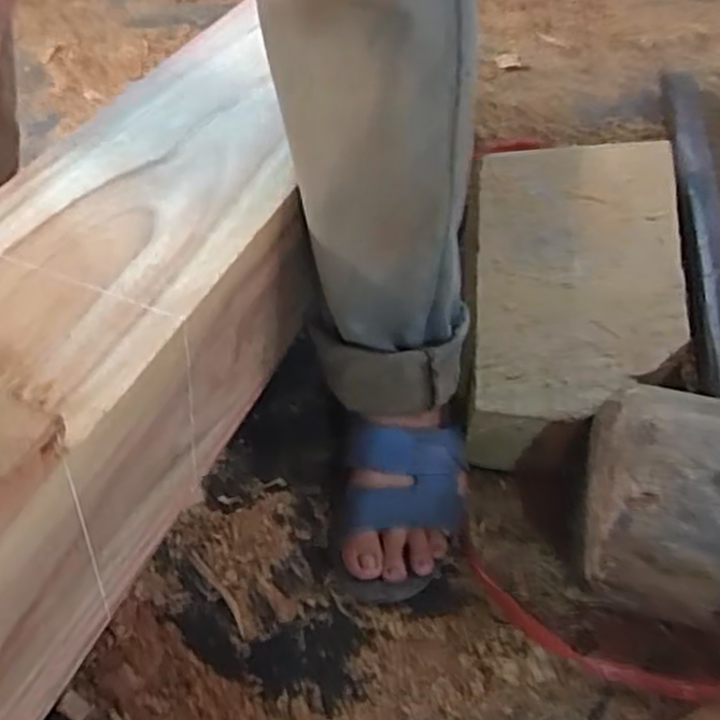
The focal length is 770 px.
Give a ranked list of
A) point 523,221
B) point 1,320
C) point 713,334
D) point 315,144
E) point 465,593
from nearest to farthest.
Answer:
1. point 1,320
2. point 315,144
3. point 465,593
4. point 713,334
5. point 523,221

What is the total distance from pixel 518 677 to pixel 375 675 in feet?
0.333

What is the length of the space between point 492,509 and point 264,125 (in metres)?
0.364

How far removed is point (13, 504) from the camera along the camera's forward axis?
0.330 metres

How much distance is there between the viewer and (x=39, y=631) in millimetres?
392

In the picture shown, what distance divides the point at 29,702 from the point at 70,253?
0.271 meters

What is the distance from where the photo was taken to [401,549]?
596 millimetres

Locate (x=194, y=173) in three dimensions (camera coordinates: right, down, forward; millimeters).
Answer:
(-123, -135, 559)

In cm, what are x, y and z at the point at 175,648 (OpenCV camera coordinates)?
(-13.8, 21.6, 55.1)

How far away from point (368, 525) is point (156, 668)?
0.631 feet

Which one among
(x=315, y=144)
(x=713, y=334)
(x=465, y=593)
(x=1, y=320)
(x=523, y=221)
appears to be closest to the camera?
(x=1, y=320)

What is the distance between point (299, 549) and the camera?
0.616m

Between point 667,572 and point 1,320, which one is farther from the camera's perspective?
point 667,572

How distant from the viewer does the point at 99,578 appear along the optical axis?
0.442m

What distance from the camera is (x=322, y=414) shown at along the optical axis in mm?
715

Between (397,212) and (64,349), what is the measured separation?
236 mm

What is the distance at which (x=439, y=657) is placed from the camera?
562 mm

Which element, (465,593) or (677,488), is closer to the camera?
(677,488)

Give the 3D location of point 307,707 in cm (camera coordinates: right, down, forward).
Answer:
(-3.9, 24.8, 53.4)

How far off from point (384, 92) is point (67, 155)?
0.249 m

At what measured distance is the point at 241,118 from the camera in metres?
0.612

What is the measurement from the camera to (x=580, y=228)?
767 millimetres
